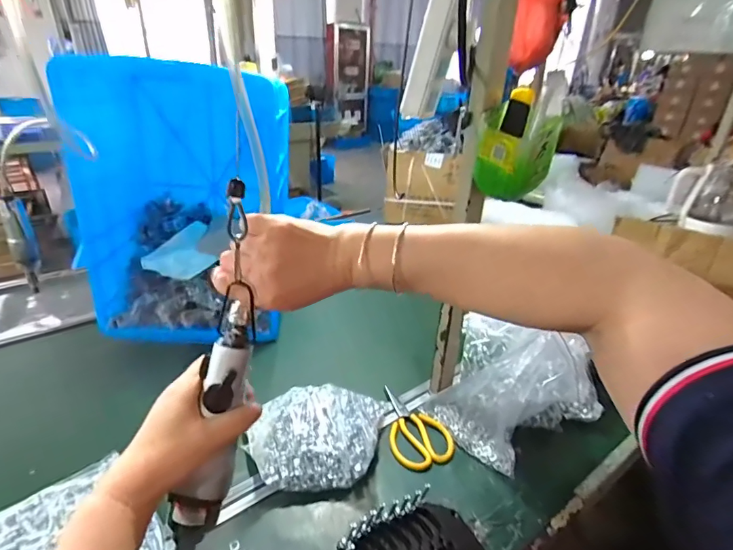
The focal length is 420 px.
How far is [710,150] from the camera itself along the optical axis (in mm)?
1451

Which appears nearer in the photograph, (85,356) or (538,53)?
(85,356)

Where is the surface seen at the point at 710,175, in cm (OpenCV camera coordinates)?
(90.9, -26.3, 111.3)

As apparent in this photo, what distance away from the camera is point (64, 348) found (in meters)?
1.104

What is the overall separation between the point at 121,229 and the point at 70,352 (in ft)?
1.465

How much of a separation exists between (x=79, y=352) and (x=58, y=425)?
0.607 feet

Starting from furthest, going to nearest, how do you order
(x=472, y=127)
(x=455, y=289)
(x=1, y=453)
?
(x=1, y=453) → (x=472, y=127) → (x=455, y=289)

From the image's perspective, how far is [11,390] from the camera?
102.9 cm

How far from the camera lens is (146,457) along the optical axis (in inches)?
11.84

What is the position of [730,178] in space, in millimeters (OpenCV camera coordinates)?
(1066, -283, 1234)

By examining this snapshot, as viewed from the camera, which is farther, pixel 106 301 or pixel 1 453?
pixel 1 453

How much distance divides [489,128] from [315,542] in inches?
23.13

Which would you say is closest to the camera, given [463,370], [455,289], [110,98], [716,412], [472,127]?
[716,412]

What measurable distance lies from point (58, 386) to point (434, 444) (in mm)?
984

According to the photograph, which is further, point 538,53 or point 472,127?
point 538,53

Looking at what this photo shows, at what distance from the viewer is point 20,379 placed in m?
1.044

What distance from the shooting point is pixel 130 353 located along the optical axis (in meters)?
1.173

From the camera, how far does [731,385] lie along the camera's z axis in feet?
0.683

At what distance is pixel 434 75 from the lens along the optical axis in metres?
0.566

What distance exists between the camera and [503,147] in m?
0.532

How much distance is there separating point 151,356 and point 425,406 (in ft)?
2.711

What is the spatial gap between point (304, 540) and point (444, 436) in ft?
0.935

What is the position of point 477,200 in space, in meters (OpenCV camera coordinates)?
(0.164, -0.110, 0.623)
